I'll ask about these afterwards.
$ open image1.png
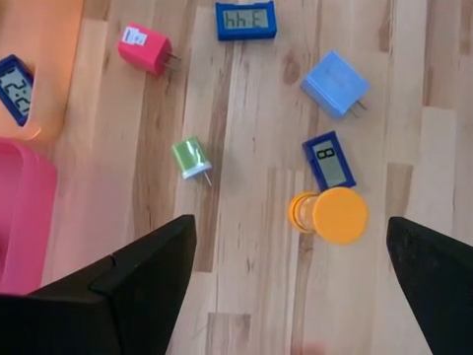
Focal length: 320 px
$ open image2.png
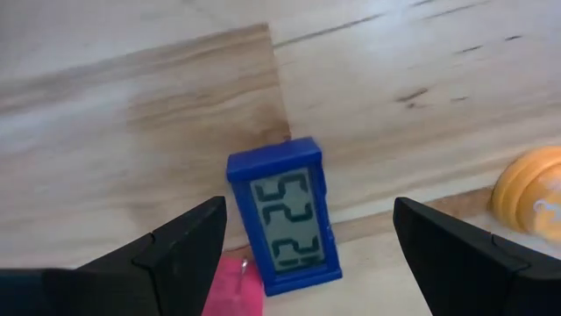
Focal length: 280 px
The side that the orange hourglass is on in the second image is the right.
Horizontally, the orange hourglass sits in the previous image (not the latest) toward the right.
